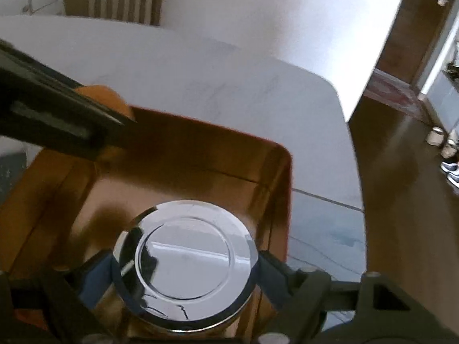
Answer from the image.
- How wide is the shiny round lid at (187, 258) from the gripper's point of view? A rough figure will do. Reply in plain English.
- For the shiny round lid at (187, 258), the width is 0.06 m.
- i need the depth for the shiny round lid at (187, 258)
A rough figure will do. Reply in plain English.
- The depth at the shiny round lid at (187, 258) is 0.13 m.
